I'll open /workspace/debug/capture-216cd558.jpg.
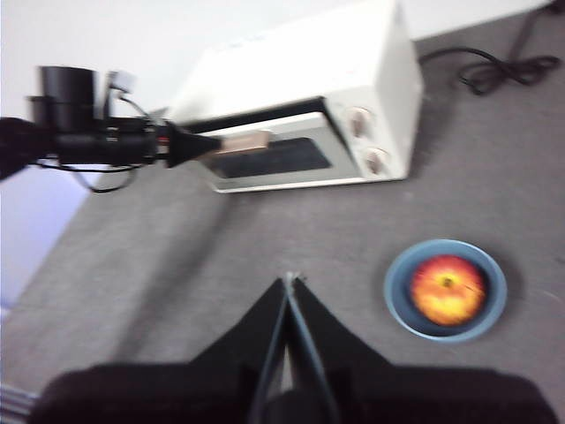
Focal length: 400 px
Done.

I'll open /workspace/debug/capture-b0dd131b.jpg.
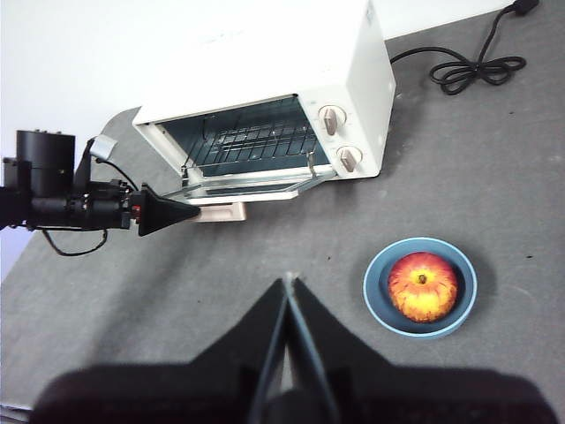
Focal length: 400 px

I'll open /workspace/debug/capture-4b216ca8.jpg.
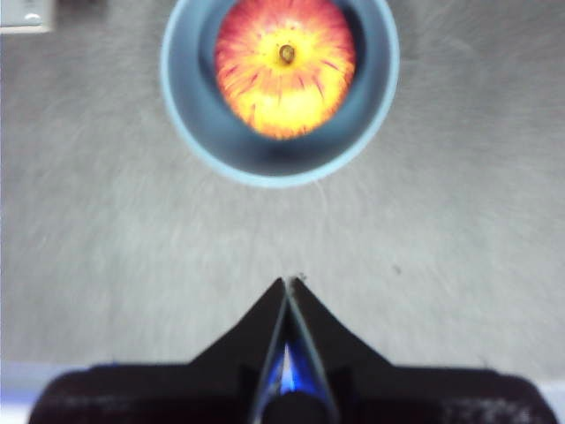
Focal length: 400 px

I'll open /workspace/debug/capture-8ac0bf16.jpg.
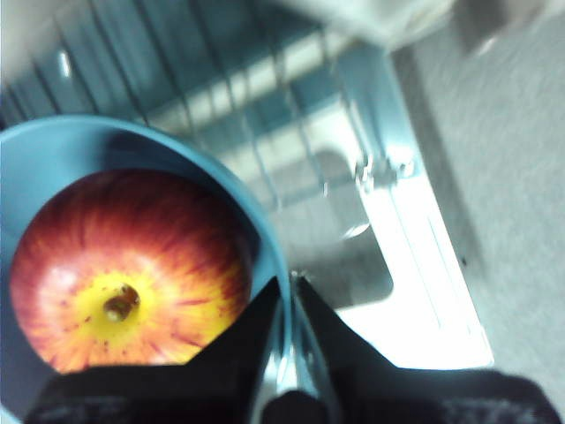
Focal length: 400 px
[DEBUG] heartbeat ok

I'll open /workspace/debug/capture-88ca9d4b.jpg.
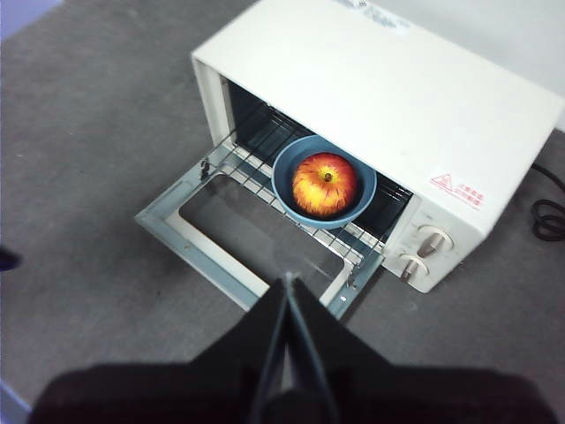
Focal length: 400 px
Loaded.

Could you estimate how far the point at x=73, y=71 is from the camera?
0.701 m

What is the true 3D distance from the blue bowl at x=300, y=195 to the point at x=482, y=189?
0.181 m

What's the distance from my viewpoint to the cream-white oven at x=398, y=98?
0.418 m

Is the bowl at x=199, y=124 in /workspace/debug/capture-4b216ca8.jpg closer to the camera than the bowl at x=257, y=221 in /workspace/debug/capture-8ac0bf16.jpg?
no

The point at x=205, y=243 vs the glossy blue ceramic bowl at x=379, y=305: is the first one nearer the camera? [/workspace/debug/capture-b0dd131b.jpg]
no

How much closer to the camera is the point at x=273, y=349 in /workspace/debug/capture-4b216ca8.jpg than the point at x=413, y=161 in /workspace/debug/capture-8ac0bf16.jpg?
0.138 m

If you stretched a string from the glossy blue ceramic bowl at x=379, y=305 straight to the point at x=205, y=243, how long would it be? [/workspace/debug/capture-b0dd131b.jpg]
0.346 m

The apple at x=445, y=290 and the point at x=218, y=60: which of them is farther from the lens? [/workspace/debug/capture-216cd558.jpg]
the point at x=218, y=60

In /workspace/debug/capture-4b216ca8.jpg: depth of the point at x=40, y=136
0.287 m

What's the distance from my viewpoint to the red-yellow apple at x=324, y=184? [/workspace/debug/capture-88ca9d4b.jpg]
0.434 m

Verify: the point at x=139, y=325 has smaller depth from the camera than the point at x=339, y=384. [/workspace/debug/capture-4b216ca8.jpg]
no

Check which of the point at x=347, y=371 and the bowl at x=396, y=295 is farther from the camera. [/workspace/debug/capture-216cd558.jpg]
the bowl at x=396, y=295

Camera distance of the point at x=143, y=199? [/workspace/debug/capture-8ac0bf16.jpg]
0.116 m

